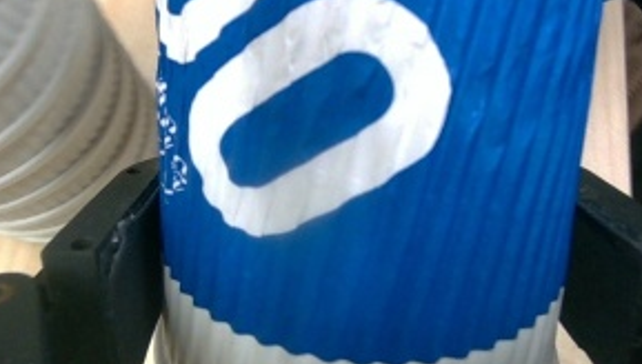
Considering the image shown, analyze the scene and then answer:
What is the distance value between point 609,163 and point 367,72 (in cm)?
18.2

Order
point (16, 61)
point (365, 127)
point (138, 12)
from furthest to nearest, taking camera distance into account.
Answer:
point (138, 12)
point (16, 61)
point (365, 127)

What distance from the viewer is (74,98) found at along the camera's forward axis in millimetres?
119

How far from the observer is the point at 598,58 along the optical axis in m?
0.21

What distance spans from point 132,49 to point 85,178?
3.12 inches

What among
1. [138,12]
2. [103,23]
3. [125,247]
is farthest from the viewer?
[138,12]

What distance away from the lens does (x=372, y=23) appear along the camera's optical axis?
0.04m

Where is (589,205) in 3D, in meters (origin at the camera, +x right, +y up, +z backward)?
(0.040, -0.003, -0.074)

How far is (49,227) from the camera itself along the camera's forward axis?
6.21 inches

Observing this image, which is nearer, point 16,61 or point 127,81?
point 16,61

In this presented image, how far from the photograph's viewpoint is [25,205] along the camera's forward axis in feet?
0.43

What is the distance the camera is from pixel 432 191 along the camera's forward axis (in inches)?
2.00

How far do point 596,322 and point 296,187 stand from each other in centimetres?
5.3

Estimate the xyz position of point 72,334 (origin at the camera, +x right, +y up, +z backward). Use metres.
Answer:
(-0.034, -0.021, -0.066)

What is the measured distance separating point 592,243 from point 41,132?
118 mm

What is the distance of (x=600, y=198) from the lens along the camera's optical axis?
7.6 cm

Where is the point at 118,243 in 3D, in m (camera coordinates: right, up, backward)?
(-0.029, -0.009, -0.068)

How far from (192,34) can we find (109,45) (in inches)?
3.93

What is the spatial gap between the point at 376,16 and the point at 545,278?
38mm

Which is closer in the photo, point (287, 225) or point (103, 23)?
point (287, 225)

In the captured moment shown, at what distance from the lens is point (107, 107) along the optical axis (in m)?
0.14

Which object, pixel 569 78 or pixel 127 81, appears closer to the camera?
pixel 569 78

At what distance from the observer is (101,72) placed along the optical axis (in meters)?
0.13
